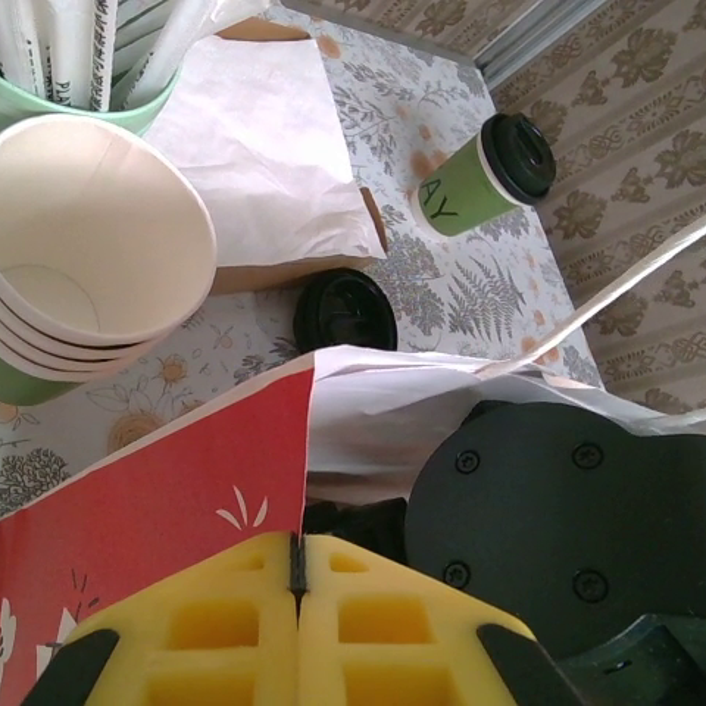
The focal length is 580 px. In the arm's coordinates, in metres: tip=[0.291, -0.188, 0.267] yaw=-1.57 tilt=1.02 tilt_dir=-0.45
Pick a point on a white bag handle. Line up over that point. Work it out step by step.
White bag handle: at (494, 368)
Where the gripper would land: (102, 584)
Offset right in the image ≈ 0.059 m
Offset up in the image ≈ 0.047 m
Image right, in the arm's axes = (cos(yaw), sin(yaw)) = (cos(-1.57), sin(-1.57)) = (0.001, -1.000)
Image up, in the arm's axes = (-sin(yaw), cos(yaw)) = (1.000, 0.001)
Move = offset right × image right + offset up × image up = 0.059 × (0.001, -1.000) + 0.047 × (1.000, 0.001) = (0.047, -0.059) m
Goal = tip + move = (0.291, -0.188) + (0.047, -0.059) = (0.338, -0.247) m
Distance to move = √(0.047² + (-0.059)²) = 0.075 m
Lined up before moving (within 0.02 m)? 0.075 ≥ 0.02, so no
